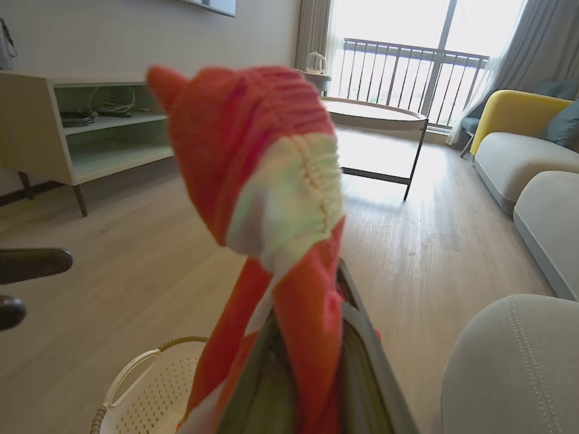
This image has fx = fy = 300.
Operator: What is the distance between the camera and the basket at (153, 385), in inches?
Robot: It's about 20.9 inches away.
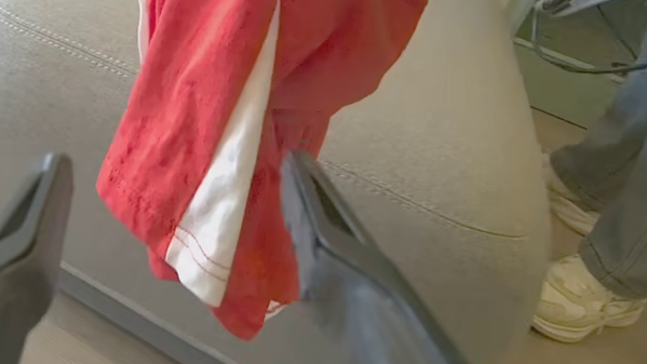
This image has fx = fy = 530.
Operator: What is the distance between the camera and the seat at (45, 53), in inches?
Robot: It's about 15.9 inches away.
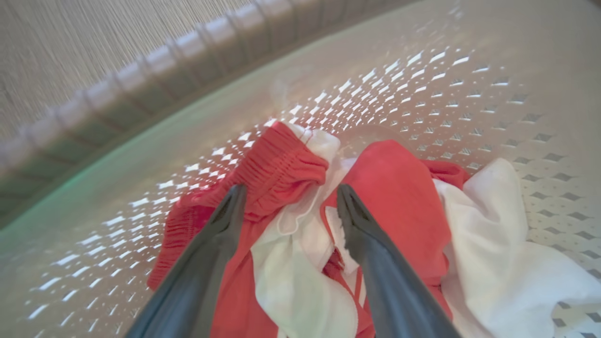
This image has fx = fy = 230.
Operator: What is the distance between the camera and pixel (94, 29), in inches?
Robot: It's about 7.9 inches away.
